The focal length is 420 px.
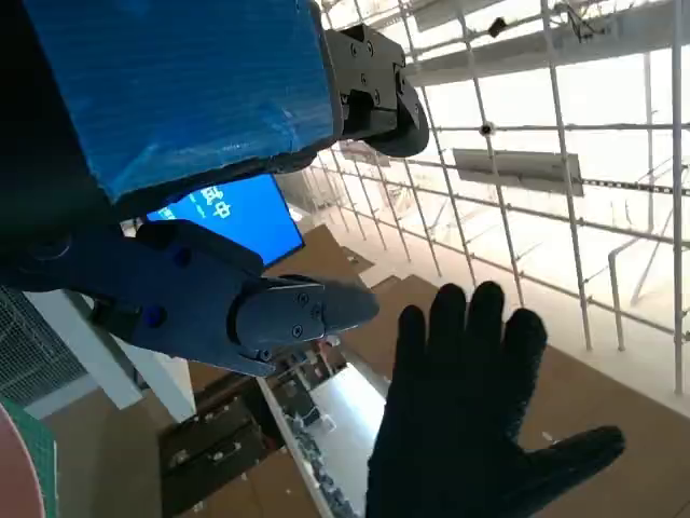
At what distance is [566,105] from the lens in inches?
94.04

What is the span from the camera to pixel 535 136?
2.68 meters

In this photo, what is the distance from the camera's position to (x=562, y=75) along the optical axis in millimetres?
2321

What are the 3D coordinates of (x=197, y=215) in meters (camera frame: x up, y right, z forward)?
(0.111, -0.349, 1.011)

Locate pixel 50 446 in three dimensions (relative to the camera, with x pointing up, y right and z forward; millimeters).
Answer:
(-214, -341, 486)

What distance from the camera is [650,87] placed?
2.00 meters

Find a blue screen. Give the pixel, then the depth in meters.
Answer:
(233, 215), 1.081 meters

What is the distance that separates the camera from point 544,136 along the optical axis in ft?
8.59

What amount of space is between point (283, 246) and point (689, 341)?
2426mm

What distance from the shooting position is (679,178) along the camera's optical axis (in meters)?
2.01

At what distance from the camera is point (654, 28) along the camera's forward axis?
1.72m

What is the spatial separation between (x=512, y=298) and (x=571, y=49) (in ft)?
6.53

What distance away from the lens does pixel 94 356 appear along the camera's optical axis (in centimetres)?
89.9
